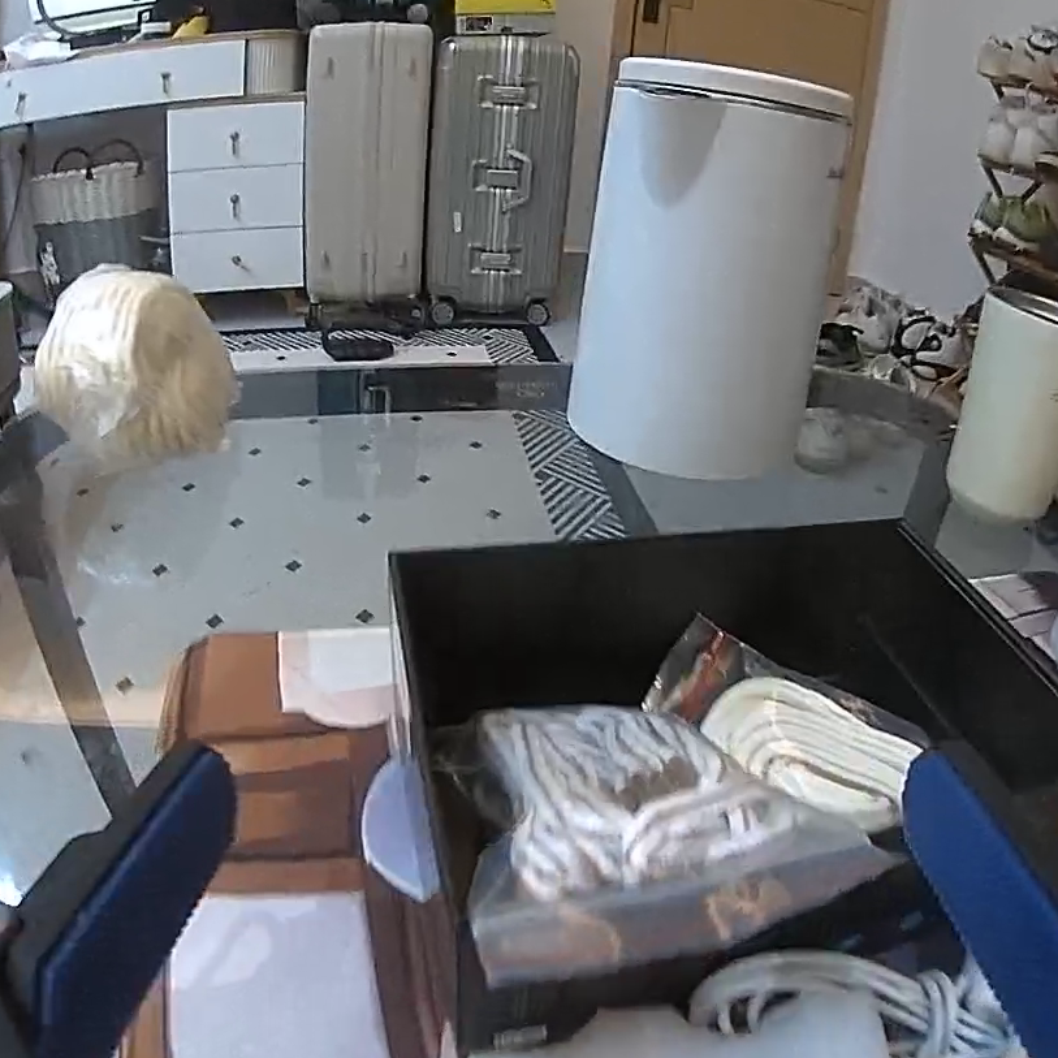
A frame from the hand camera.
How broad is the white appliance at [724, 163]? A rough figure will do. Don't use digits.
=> five inches
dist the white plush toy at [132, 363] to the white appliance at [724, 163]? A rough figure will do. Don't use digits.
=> twelve inches
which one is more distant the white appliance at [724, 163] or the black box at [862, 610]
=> the white appliance
